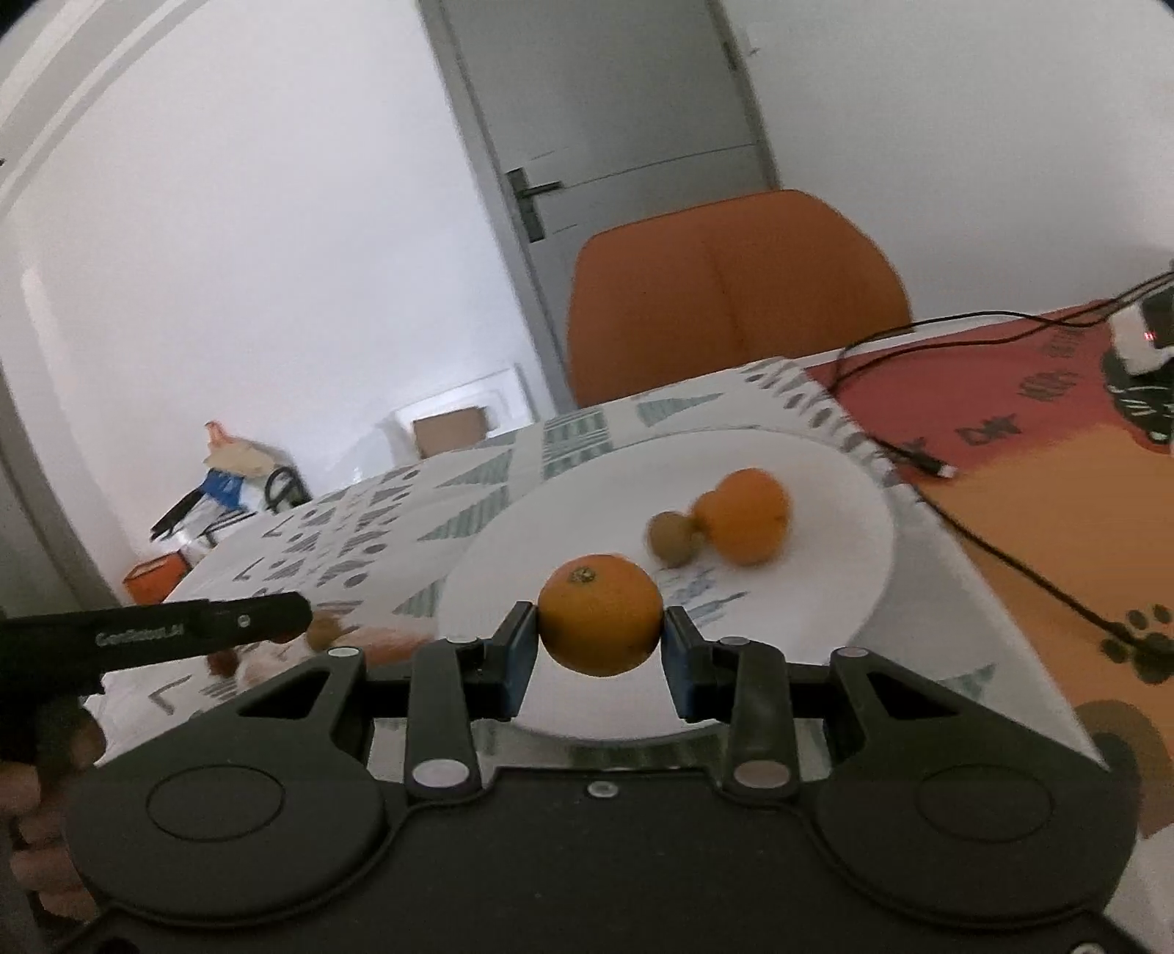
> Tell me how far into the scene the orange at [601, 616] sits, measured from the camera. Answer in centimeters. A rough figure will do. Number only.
12
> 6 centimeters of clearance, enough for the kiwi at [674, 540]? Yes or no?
Yes
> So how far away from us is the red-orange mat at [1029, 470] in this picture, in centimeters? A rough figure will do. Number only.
25
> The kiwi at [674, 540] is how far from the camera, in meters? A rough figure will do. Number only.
0.26
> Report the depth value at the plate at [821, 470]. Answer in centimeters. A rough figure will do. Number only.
25
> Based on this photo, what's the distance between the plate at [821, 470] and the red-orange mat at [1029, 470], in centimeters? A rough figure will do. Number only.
14
